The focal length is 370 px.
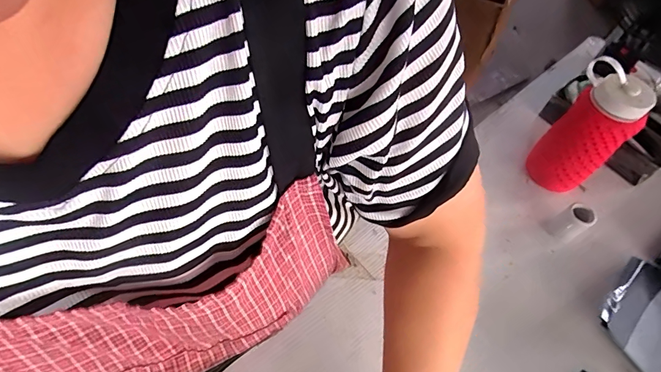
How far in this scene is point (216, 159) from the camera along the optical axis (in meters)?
0.195

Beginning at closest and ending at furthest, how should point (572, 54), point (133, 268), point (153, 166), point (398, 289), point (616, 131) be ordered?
1. point (153, 166)
2. point (133, 268)
3. point (398, 289)
4. point (616, 131)
5. point (572, 54)

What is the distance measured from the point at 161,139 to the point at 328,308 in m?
0.434

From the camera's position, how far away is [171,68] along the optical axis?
0.536 ft

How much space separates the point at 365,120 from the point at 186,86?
0.325ft

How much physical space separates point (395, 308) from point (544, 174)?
45.5 cm

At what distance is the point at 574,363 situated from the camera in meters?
0.516

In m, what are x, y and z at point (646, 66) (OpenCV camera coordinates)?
(0.724, -0.275, 0.856)

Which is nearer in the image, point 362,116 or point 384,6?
point 384,6

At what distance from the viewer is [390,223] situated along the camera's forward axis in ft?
0.936

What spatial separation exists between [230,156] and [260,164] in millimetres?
17

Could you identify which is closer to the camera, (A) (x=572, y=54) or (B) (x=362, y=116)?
(B) (x=362, y=116)

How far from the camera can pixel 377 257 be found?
0.594 meters

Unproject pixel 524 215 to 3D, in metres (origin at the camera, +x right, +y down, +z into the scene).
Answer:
(0.340, 0.051, 0.655)

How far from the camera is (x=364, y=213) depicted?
287mm

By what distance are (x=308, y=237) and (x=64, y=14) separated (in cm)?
18.0

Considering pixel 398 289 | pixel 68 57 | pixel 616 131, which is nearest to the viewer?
pixel 68 57

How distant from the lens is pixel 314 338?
529 mm

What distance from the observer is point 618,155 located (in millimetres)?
675

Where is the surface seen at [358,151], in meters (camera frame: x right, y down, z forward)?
(0.018, -0.021, 0.230)

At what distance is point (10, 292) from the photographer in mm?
196

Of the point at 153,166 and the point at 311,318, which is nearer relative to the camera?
the point at 153,166

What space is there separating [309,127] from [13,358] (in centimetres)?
21.1
